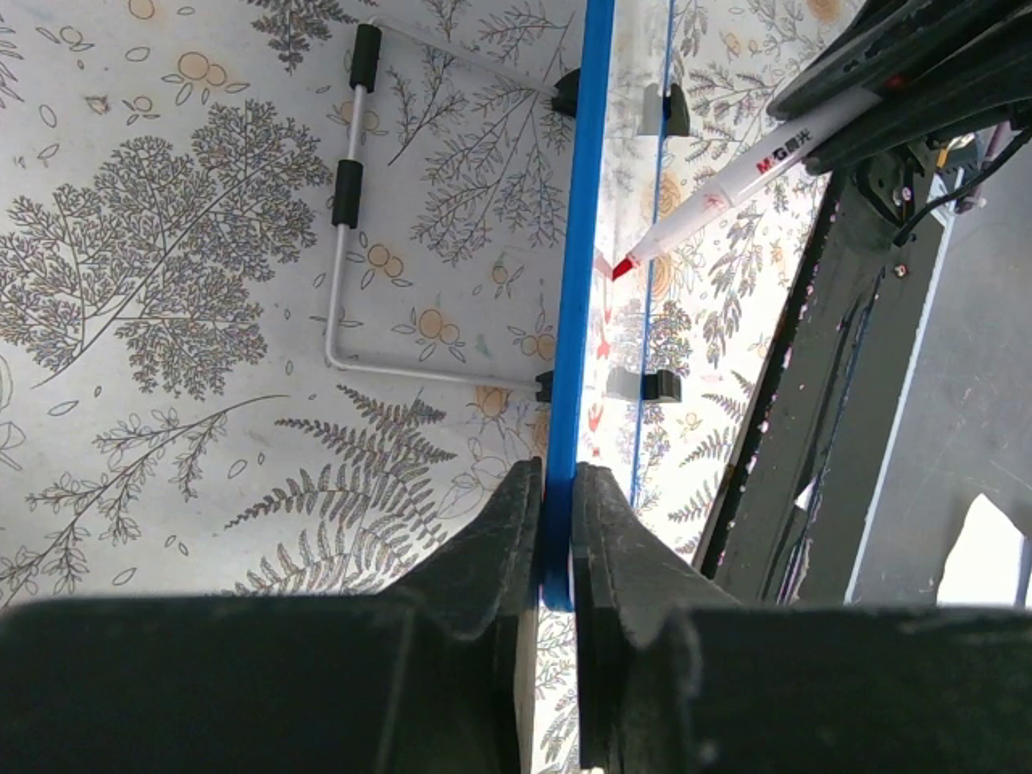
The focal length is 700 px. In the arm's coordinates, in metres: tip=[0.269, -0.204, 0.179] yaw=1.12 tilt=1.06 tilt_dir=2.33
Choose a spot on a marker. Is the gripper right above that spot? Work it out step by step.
Marker: at (784, 149)
Where the gripper would land: (354, 465)
Error right in the picture: about 0.053 m
Error up in the picture: about 0.081 m
Picture right, in the arm's axes = (cos(yaw), sin(yaw)) = (cos(1.12), sin(1.12)) = (0.436, 0.900)
Picture up, in the arm's axes = (-sin(yaw), cos(yaw)) = (-0.900, 0.436)
Move = error right * picture right + error up * picture up = 0.053 * (0.436, 0.900) + 0.081 * (-0.900, 0.436) = (-0.050, 0.083) m
New position = tip + move = (0.269, -0.204) + (-0.050, 0.083) = (0.219, -0.121) m
Distance to move = sqrt((-0.050)^2 + 0.083^2) = 0.097 m
Lined up (within 0.02 m)? 0.097 >= 0.02, so no
